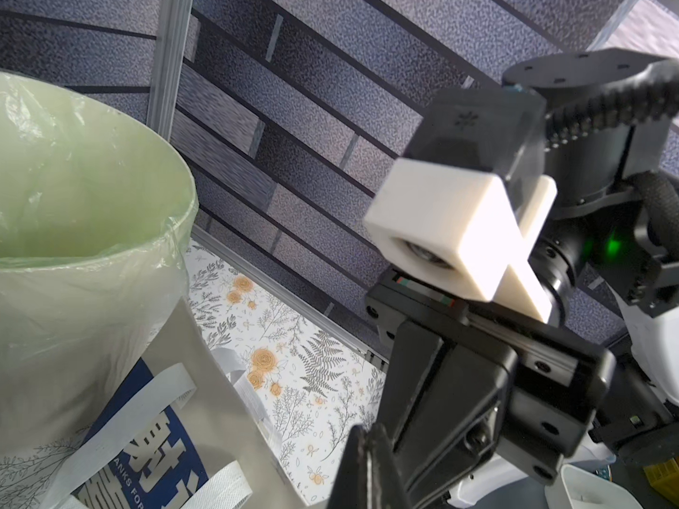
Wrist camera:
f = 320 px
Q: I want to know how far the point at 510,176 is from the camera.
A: About 7.2 centimeters
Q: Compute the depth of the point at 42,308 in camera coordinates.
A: About 23.8 centimeters
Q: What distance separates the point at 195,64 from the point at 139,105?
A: About 14.2 centimeters
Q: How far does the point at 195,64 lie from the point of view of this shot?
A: About 65.4 centimeters
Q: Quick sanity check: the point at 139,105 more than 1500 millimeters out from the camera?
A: No
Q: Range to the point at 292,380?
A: About 58.8 centimeters
